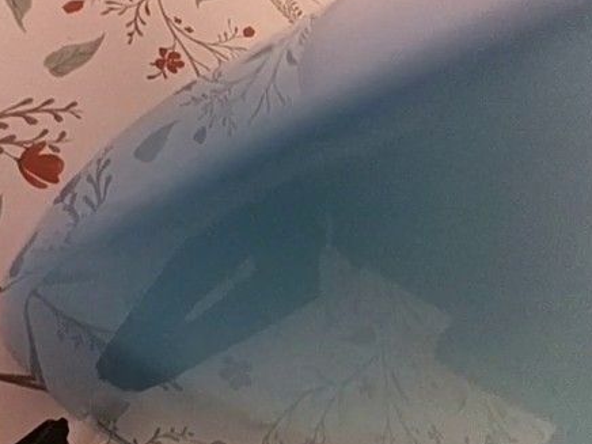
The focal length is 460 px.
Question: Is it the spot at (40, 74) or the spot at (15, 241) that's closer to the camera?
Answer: I'd say the spot at (15, 241).

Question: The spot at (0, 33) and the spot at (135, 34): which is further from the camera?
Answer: I think the spot at (135, 34).

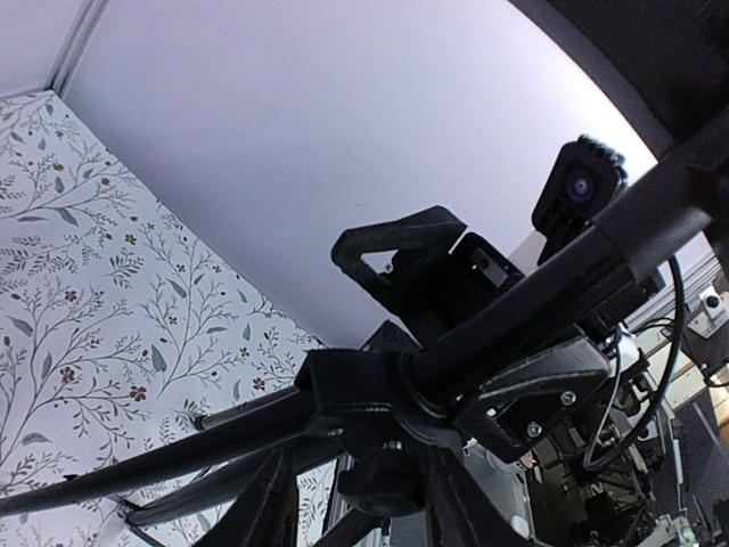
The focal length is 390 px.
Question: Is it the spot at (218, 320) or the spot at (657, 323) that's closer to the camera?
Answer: I'd say the spot at (218, 320).

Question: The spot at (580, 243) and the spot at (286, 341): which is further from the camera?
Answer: I think the spot at (286, 341).

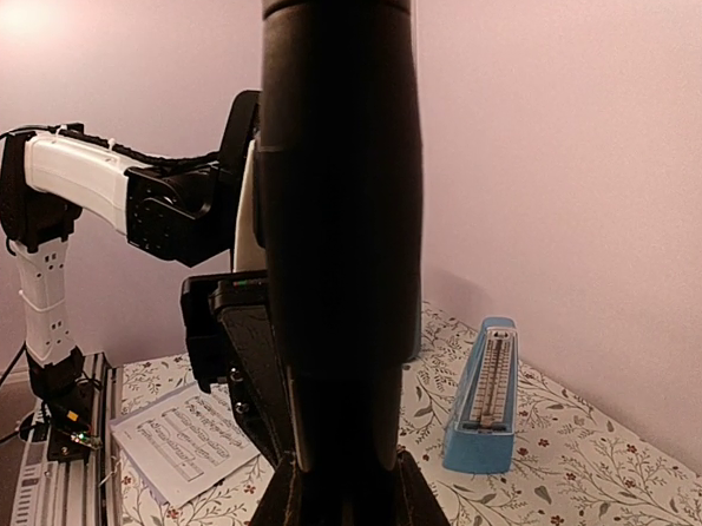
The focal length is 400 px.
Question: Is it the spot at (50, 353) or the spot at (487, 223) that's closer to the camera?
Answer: I'd say the spot at (50, 353).

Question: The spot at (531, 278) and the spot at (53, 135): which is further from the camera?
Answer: I think the spot at (531, 278).

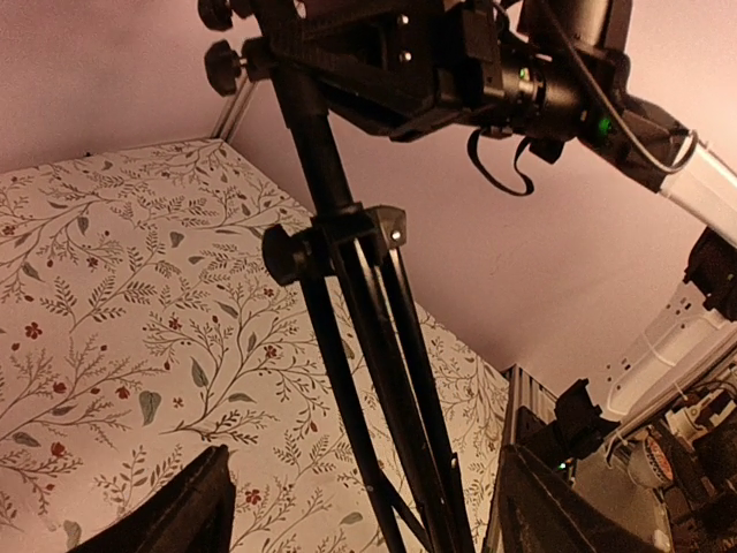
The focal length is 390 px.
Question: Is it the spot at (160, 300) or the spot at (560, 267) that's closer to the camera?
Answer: I'd say the spot at (160, 300).

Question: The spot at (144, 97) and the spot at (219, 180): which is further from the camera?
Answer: I think the spot at (219, 180).

